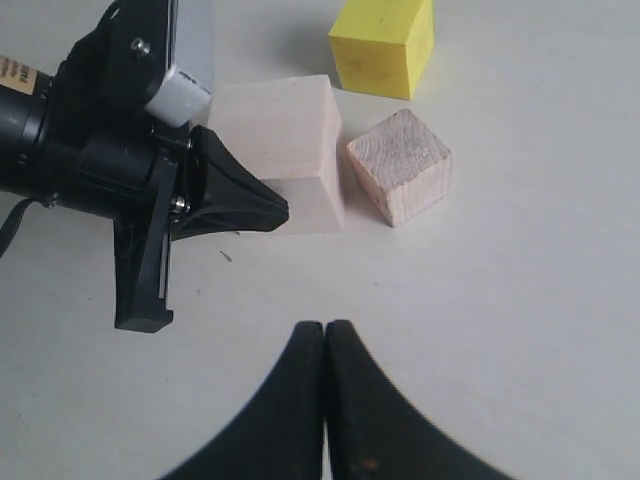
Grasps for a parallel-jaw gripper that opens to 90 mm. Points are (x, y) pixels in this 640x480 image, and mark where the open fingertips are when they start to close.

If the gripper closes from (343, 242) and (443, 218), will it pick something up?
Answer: No

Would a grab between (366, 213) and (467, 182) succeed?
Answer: Yes

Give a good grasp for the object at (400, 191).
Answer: [[366, 209], [464, 183]]

